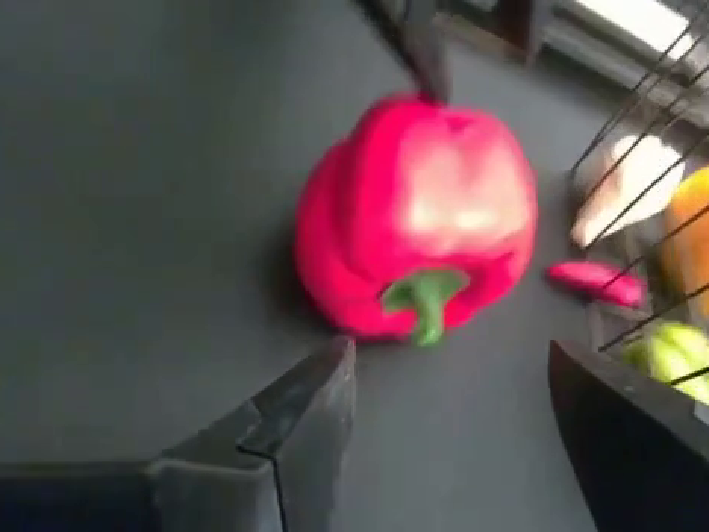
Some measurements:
Before I do anything, I need to know how wide the red pepper at <415, 211> is. (in centimetres)
7.6 cm
What's the z-distance of the red pepper at <415, 211> from the camera in centimetres?
13.9 cm
